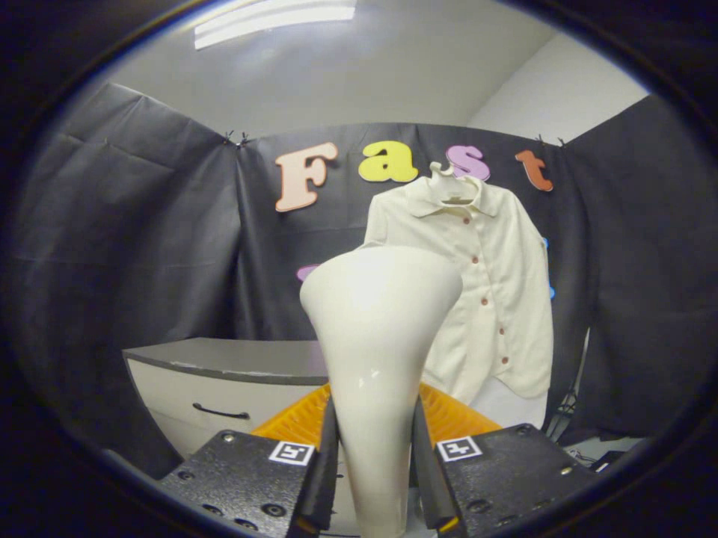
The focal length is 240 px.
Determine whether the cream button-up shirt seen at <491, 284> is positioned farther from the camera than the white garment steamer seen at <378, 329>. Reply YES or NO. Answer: YES.
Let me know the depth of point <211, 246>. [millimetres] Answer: That's 743 mm.
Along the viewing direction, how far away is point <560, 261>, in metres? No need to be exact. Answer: Roughly 0.76 m from the viewpoint.
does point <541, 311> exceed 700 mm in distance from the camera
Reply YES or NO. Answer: NO.
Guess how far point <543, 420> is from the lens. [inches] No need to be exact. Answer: 12 in or so.
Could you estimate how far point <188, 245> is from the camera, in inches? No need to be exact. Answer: The camera is 27 in from point <188, 245>.
